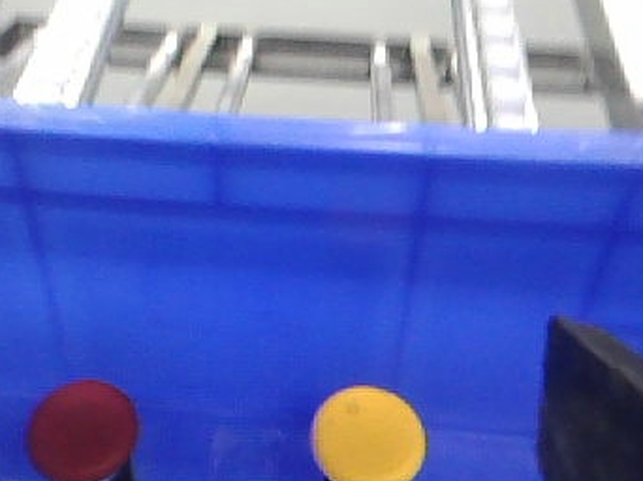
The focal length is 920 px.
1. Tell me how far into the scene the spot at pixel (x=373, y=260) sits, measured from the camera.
13 inches
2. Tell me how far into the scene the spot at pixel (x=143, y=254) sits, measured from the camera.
13 inches
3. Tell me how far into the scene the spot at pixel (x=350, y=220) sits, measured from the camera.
13 inches
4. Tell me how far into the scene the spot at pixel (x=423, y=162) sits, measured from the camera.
12 inches
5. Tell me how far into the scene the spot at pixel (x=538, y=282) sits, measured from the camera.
14 inches
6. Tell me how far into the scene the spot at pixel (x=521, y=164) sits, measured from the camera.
12 inches
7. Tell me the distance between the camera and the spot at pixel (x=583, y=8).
27 inches
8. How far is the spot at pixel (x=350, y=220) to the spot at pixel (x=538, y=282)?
3 inches
